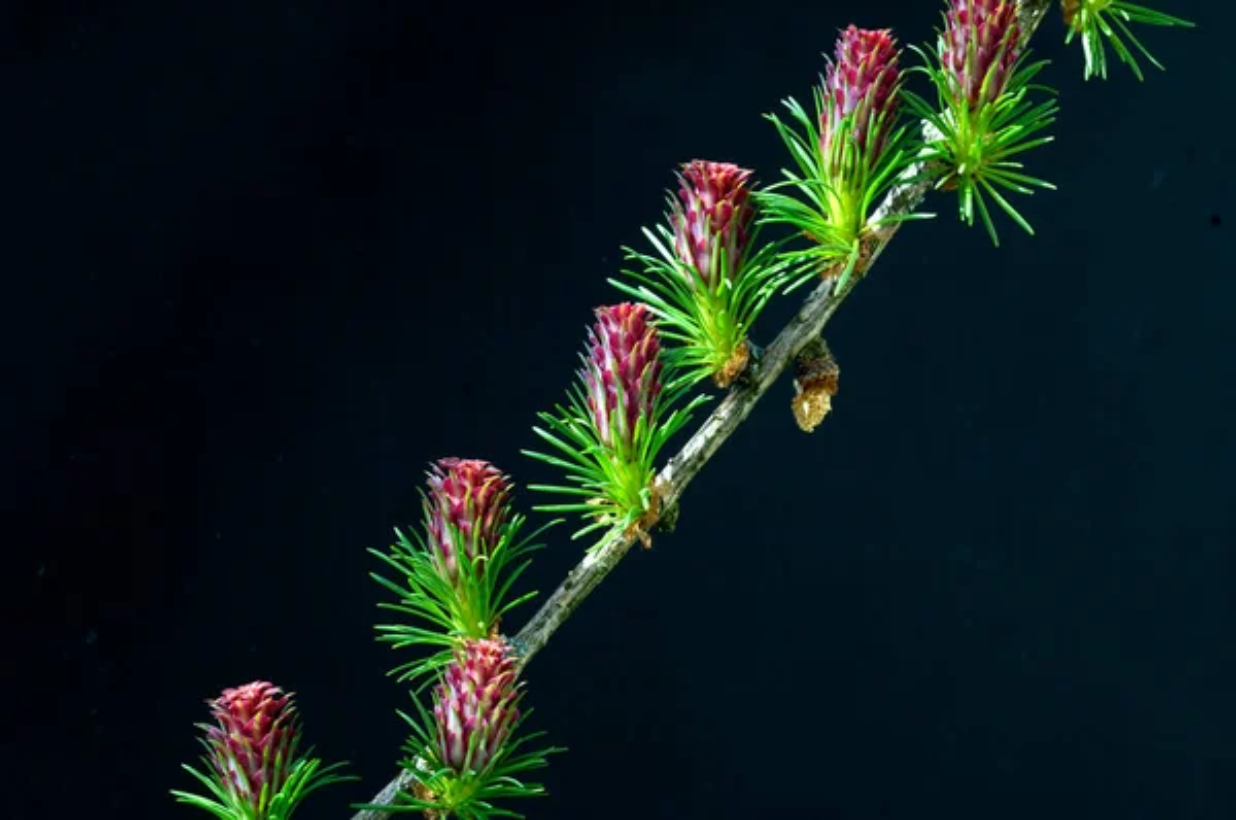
Question: From where this photo was taken, how far away is the young larch cone at pixel column 623, row 371, in inches? Round it. Return JSON.
Answer: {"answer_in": 11}

Question: From where this photo was taken, how far away is the pink and green cone at pixel column 843, row 155, in inches? Round it. Return JSON.
Answer: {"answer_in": 11}

Question: From where this photo was taken, how far away is the small brown bud at pixel column 814, row 384, in inches? Round it. Return JSON.
Answer: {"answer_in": 11}

Question: How long is it, the pink and green cone at pixel column 843, row 155, in inches? Round it. Return JSON.
Answer: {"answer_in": 1}

